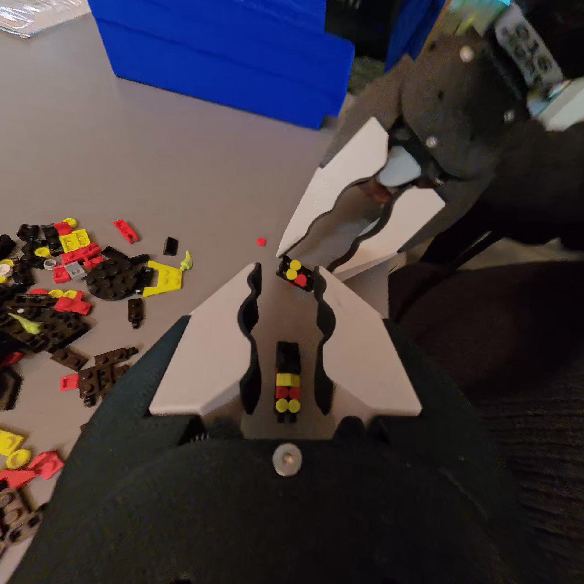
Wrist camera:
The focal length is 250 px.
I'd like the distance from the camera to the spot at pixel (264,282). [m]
The depth is 0.214 m.
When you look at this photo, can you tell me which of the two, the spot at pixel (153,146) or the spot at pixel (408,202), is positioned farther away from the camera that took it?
The spot at pixel (153,146), by depth.
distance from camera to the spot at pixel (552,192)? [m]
That's 0.267 m.
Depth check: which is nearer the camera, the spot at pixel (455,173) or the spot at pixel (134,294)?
The spot at pixel (455,173), by the look of it.
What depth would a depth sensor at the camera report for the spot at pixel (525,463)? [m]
It's 0.109 m away.
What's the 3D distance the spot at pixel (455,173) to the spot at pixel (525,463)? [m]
I'd say 0.151 m.
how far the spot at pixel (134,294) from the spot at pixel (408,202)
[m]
Close to 0.198 m.
